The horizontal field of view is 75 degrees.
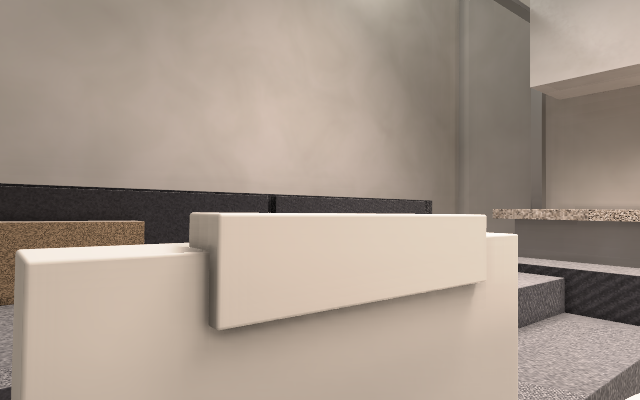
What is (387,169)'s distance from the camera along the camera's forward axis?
9.124ft

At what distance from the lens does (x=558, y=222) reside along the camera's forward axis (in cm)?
209.0

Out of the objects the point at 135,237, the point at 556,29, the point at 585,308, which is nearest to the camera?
the point at 135,237

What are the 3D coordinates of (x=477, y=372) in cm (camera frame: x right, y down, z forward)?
(14.4, 15.8, 38.1)

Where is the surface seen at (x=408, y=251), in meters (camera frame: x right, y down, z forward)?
(0.065, 0.038, 0.307)

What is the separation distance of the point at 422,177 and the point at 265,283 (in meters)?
2.897

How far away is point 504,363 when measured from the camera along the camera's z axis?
0.412m

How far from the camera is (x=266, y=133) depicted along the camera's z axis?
2.193m

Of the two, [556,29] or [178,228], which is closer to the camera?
[178,228]

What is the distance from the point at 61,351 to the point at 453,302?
29.0 cm

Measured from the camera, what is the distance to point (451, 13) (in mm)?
3268

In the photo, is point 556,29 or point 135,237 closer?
point 135,237

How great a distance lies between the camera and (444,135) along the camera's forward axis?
3.191m

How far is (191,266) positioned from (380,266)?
0.429 ft

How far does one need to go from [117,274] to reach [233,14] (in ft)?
7.036

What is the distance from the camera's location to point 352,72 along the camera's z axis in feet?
8.496

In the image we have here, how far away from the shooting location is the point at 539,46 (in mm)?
2359

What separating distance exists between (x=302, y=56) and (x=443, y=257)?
7.203 feet

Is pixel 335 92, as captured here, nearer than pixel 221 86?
No

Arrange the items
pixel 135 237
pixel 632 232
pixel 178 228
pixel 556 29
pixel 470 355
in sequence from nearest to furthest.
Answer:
pixel 470 355, pixel 135 237, pixel 178 228, pixel 632 232, pixel 556 29

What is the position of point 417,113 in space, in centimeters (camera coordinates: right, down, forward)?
(69.7, -61.9, 298.8)

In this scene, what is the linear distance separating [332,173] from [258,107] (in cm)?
59.7

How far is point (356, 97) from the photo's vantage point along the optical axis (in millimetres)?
2609
